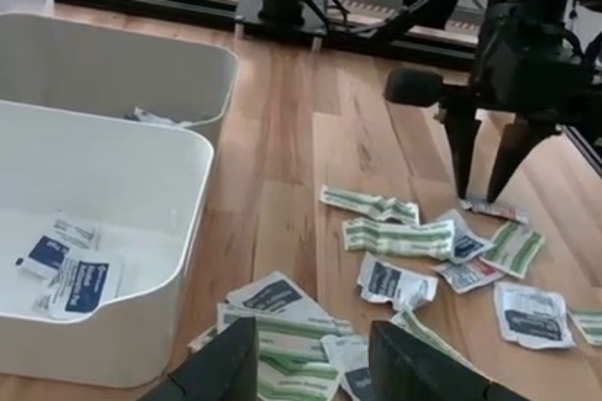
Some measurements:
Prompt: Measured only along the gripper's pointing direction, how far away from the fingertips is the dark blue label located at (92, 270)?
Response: 17.0cm

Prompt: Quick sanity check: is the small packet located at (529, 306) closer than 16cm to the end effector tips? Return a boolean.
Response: False

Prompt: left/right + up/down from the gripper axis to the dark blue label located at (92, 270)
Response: Left 12.3cm, then down 4.4cm

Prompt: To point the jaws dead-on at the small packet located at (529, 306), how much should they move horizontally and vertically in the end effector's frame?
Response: Right 16.6cm, then down 8.4cm

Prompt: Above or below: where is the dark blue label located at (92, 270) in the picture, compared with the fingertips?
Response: Above

